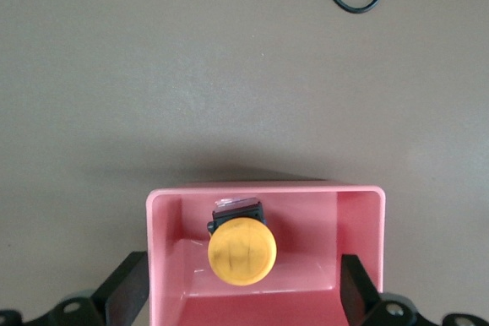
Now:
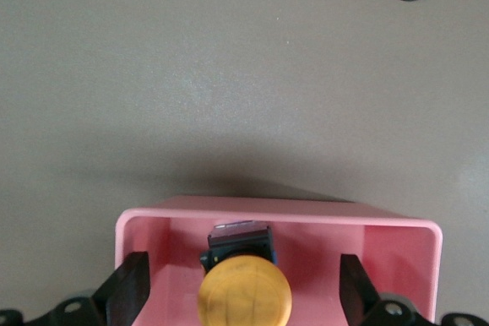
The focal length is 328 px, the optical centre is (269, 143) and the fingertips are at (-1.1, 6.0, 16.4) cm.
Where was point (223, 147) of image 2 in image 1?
[217, 142]
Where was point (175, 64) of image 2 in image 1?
[173, 79]
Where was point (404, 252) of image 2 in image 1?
[361, 212]
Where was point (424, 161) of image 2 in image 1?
[380, 142]
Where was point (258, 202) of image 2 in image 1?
[249, 182]
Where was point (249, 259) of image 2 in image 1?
[243, 220]
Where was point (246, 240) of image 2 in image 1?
[242, 212]
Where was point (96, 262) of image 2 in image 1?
[123, 241]
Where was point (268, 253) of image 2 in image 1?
[259, 219]
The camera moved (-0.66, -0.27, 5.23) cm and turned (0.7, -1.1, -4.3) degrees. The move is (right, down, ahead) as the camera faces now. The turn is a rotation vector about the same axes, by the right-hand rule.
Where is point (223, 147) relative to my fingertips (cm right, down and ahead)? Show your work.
In image 1: (217, 142)
Lens distortion: small
Corrected for the turn = (217, 142) rotated by (-0.7, 1.1, 4.3) degrees = (224, 142)
Shift in y = 142 - 147 = -5 px, too small to triangulate
Depth by eye ≈ 20.8 cm
Right of the camera = (x - centre x) * depth / focal length = (223 - 269) * 20.8 / 328 = -2.9 cm
Down from the camera = (y - centre y) * depth / focal length = (147 - 143) * 20.8 / 328 = 0.3 cm
From the fingertips = (right, down, depth) - fingertips = (-2.9, 0.3, 20.8) - (-1.1, 6.0, 16.4) = (-1.8, -5.7, 4.4) cm
Between the fingers? no
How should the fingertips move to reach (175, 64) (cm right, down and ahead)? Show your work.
In image 1: (173, 79)
Lens distortion: small
Corrected for the turn = (173, 79) rotated by (-0.7, 1.1, 4.3) degrees = (185, 77)
Shift in y = 77 - 64 = 13 px
Pixels from centre = 77 - 143 = -66 px
Depth = (focal length * move down - pixels from centre * move ahead) / shift = (328 * (-0.27) - (-66) * 5.23) / 13 = (-88.56 - (-345.18)) / 13 = 256.62 / 13 = 19.7 cm
Right of the camera = (x - centre x) * depth / focal length = (175 - 269) * 19.7 / 328 = -5.6 cm
Down from the camera = (y - centre y) * depth / focal length = (64 - 143) * 19.7 / 328 = -4.7 cm
From the fingertips = (right, down, depth) - fingertips = (-5.6, -4.7, 19.7) - (-1.1, 6.0, 16.4) = (-4.5, -10.7, 3.3) cm
Between the fingers? no
